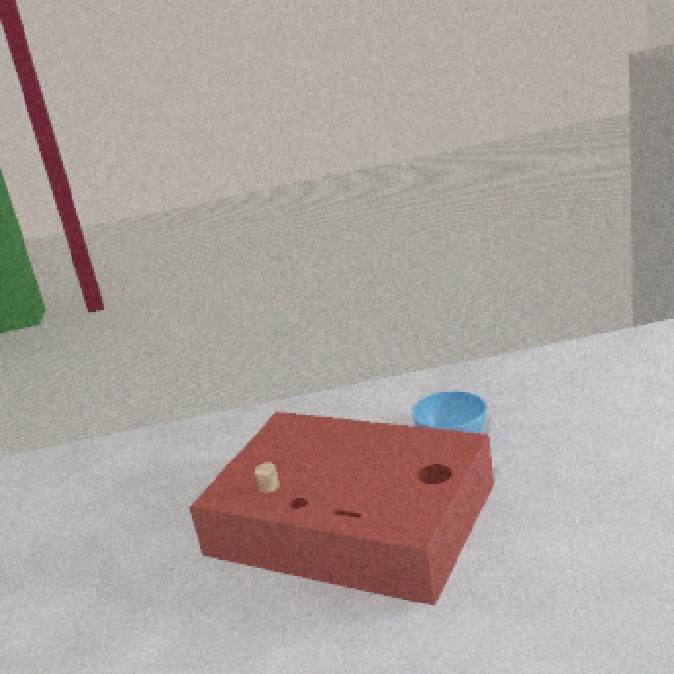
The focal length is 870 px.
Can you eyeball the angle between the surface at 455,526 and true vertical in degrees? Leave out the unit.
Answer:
0
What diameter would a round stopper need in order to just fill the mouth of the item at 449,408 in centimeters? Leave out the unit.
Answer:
5.7
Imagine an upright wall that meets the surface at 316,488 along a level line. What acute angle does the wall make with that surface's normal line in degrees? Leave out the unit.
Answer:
0
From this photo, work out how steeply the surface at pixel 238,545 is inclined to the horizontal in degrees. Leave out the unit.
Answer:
90
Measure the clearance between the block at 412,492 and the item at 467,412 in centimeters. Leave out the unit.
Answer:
3.1
